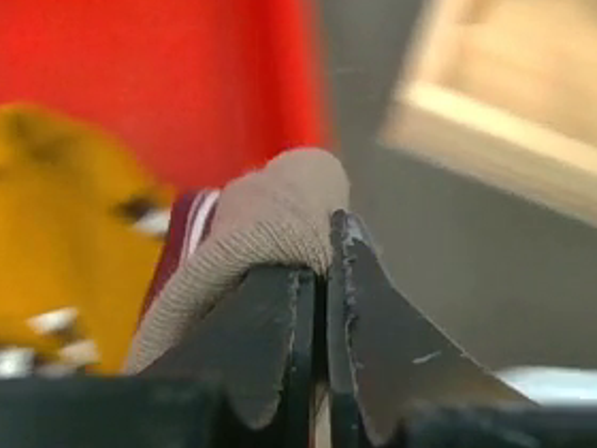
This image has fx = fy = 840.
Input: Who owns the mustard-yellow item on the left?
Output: I can't tell who owns it from the photo.
Input: Find the distance between the surface at (491, 233) and the camera. Use metres.
Output: 0.454 metres
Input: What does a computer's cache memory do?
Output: It keeps frequently used data close to the processor so it can be reached faster.
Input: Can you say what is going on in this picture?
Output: A dark gripper is holding a piece of ribbed, knitted fabric above a grey surface, with a blurry red object, a mustard-yellow item and a pale open box or tray around it.
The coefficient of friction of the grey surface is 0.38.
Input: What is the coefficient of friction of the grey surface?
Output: The coefficient of friction of the grey surface is 0.38.
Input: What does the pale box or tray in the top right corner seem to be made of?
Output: It seems to be made of light-coloured wood.
